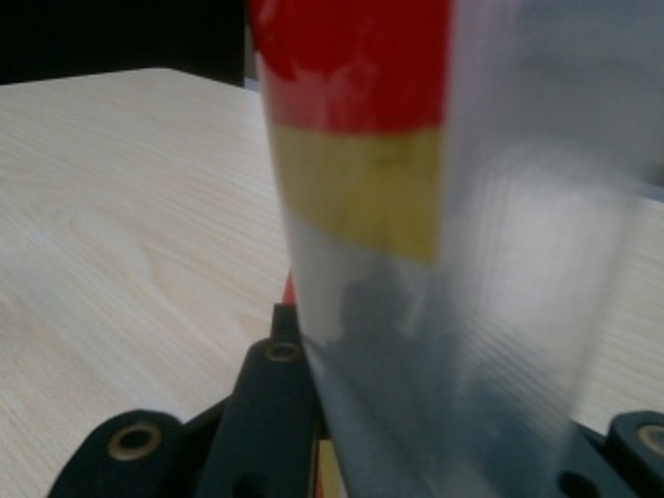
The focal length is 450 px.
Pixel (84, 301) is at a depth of 0.22m.
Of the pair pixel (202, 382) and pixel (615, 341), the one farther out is pixel (615, 341).
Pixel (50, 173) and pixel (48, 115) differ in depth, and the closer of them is pixel (50, 173).
